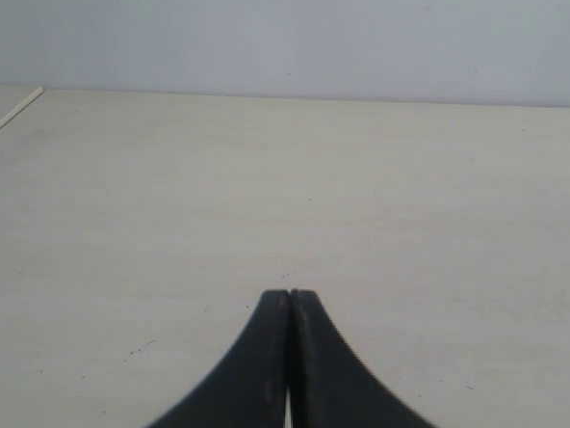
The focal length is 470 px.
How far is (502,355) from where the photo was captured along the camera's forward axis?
0.321 metres

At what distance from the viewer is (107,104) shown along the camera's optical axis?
649 mm

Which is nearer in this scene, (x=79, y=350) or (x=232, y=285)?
(x=79, y=350)

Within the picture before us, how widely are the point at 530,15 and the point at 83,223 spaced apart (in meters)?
0.587

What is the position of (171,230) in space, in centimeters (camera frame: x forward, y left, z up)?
(42.7, 10.1, -1.5)

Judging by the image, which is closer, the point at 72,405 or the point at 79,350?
the point at 72,405

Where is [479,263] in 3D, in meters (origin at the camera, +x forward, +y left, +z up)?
(0.391, -0.160, -0.040)

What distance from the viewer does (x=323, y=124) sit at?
60.2cm

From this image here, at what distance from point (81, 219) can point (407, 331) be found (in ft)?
0.990

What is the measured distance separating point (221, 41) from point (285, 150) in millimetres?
201

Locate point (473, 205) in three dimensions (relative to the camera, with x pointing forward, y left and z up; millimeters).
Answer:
(455, -181, 8)

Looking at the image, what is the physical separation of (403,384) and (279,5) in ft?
1.594

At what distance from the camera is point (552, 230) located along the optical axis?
1.393 ft

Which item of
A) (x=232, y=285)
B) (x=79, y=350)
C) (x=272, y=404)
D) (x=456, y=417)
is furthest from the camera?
(x=232, y=285)

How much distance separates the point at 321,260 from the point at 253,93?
36.2cm

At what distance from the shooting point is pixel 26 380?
0.308 m

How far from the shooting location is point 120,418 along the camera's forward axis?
0.287 metres

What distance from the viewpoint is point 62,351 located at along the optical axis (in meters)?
0.325

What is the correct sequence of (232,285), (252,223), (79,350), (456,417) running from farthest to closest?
(252,223) > (232,285) > (79,350) > (456,417)

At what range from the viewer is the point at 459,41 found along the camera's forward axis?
0.629 m

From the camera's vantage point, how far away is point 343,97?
2.239ft

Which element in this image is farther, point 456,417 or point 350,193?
point 350,193

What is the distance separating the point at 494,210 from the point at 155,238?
31.3 cm
